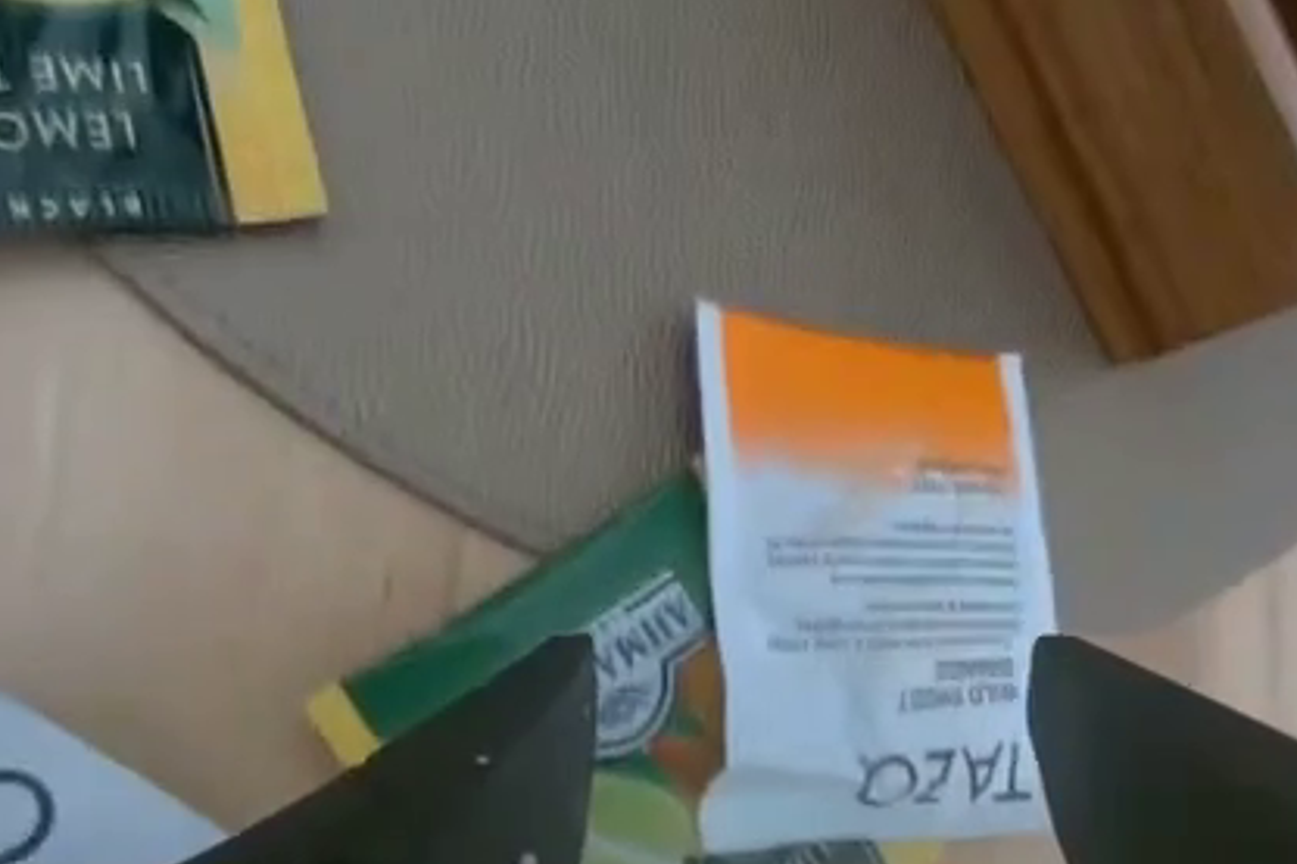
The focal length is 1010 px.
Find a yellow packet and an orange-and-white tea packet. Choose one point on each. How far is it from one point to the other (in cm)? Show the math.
Yellow packet: at (7, 82), depth ≈ 11.3 cm
Orange-and-white tea packet: at (880, 559), depth ≈ 15.2 cm
Gap across the image ≈ 11.8 cm
Depth gap = 15.2 − 11.3 = 3.9 cm
Total distance = √(gap across the image² + depth gap²) = √(11.8² + 3.9²) = 12.4 cm
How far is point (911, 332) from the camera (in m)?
0.170
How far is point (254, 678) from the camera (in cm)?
12.1
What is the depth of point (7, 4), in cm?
11.4
